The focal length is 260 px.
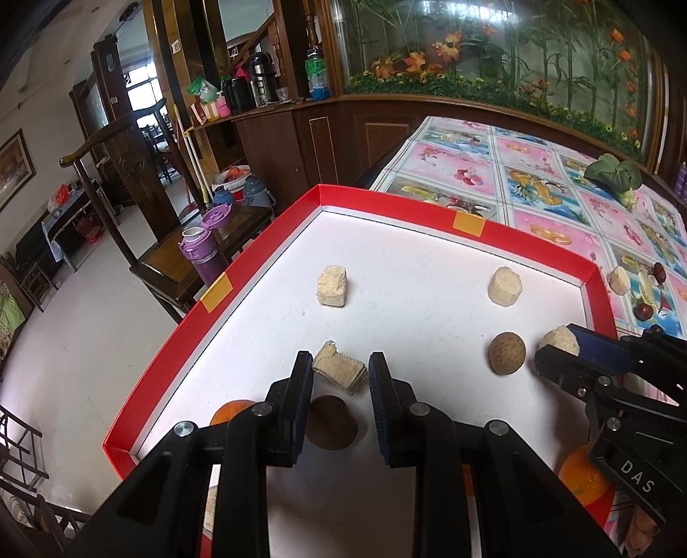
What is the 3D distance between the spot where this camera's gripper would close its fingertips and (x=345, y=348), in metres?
0.018

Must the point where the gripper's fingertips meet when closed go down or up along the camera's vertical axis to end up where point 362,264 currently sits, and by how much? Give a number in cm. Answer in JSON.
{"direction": "up", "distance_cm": 5.4}

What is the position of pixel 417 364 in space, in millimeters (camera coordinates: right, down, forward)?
(42, 41, 138)

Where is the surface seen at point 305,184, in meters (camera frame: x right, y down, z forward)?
(-0.208, -0.615, 1.438)

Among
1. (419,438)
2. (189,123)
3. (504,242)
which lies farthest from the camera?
(189,123)

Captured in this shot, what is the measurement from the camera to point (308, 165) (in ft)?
4.456

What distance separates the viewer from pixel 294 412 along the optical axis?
0.262 ft

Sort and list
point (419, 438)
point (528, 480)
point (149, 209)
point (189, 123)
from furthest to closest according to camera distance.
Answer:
point (189, 123), point (149, 209), point (419, 438), point (528, 480)

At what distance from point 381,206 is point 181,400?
21.0cm

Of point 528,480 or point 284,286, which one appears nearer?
point 528,480

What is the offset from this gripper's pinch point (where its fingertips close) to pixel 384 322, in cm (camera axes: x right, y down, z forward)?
(2.6, -1.6, 2.7)

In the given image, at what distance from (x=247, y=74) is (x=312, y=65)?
0.562 metres

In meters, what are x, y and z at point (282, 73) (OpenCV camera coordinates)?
(-0.361, -1.339, 1.192)

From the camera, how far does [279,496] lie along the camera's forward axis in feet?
0.314

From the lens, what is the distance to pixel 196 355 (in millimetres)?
147

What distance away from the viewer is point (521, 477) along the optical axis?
4.6 centimetres

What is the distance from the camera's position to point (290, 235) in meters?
0.210

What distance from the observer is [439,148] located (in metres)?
0.365

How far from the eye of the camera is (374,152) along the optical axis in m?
1.287

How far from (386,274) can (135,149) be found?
0.996 metres

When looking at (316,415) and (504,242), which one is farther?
(504,242)

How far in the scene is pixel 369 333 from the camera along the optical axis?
154 millimetres

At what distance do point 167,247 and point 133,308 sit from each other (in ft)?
3.045

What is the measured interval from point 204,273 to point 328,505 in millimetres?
455

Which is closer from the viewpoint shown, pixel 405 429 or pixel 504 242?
pixel 405 429

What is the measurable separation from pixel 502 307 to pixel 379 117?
4.289 feet

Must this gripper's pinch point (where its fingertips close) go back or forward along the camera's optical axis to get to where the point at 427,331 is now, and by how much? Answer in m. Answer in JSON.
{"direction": "forward", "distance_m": 0.021}
